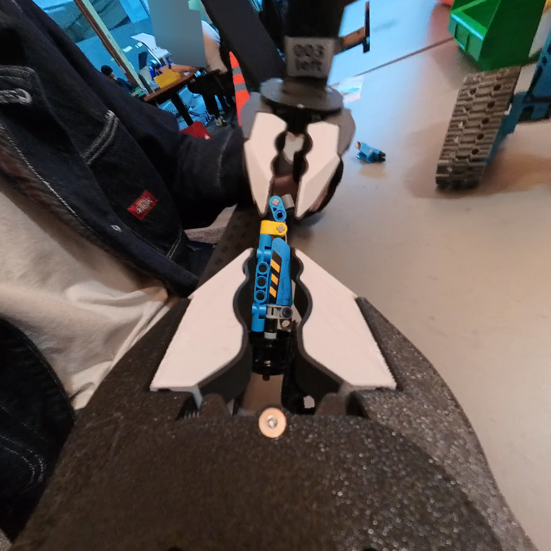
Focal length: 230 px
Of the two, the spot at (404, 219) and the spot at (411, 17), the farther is the spot at (411, 17).
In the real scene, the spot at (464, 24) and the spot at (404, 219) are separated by sixteen inches, point to point.
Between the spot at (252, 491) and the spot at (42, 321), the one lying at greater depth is the spot at (42, 321).
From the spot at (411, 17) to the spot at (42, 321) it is forty-four inches.
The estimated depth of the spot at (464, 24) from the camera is fifteen inches.
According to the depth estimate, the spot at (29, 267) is ten inches from the camera.
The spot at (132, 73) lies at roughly one hundred fifty-five inches from the camera.
